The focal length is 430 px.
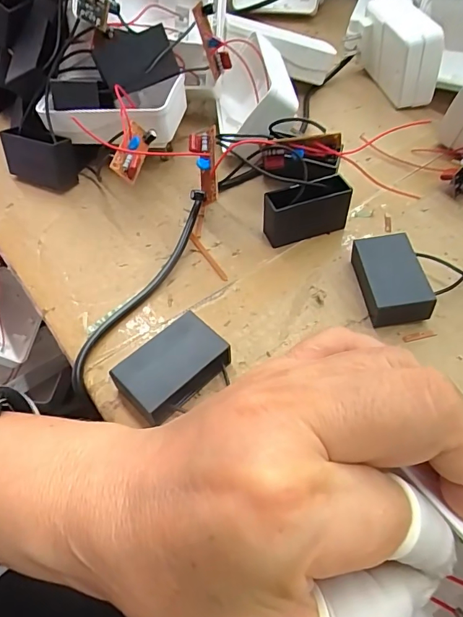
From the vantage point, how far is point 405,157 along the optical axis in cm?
30.9

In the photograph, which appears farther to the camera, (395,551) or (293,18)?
(293,18)

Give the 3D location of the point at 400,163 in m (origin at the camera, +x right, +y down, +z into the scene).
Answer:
(0.118, -0.101, 0.302)

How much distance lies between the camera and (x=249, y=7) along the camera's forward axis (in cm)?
45.2

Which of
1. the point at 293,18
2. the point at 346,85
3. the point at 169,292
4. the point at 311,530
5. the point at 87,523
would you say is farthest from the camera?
the point at 293,18

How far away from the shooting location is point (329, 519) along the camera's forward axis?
95 mm

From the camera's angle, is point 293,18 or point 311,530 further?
point 293,18

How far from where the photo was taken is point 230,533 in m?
0.10

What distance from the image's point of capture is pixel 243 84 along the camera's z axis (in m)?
0.34

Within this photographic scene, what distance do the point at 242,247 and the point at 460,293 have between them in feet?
0.40

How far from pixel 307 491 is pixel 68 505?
78 mm

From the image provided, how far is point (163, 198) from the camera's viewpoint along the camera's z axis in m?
0.29

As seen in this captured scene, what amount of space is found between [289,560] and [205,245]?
193 mm

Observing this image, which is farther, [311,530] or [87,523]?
[87,523]

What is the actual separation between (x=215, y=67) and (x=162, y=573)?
0.978 ft

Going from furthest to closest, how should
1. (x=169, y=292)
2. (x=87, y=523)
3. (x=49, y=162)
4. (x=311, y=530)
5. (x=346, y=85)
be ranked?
(x=346, y=85) > (x=49, y=162) > (x=169, y=292) > (x=87, y=523) > (x=311, y=530)

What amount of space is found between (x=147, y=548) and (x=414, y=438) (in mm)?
72

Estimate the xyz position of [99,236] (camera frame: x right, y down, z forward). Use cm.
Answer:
(-8.0, -4.4, 26.5)

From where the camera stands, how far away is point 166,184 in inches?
11.66

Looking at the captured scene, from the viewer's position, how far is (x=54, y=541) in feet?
0.42

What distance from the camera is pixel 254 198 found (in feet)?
0.93

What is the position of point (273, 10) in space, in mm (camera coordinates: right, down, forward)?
(44, -312, 452)

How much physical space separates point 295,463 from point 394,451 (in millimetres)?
26
